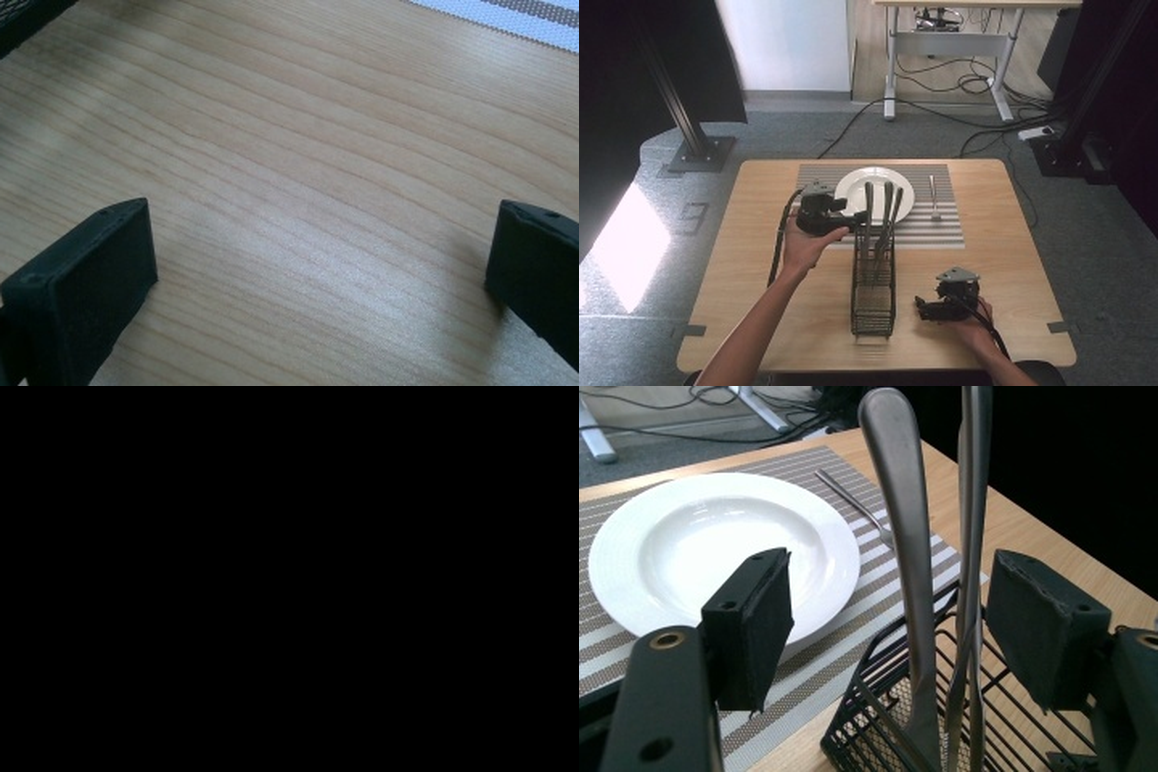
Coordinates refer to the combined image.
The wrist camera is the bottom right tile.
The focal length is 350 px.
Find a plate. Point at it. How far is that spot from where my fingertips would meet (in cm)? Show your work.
Where the fingertips would meet: pixel (884, 564), depth ≈ 10.8 cm
Plate: pixel (719, 544), depth ≈ 32.9 cm
Ahead = object depth - fingertip depth = 32.9 - 10.8 = 22.1 cm
Right of the fingertips ≈ -14.5 cm
Down from the fingertips ≈ -2.8 cm
Total distance = √(ahead² + right² + down²) = √(22.1² + (-14.5)² + (-2.8)²) = 26.6 cm
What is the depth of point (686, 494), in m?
0.329
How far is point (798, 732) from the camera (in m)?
0.243
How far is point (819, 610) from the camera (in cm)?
27.6
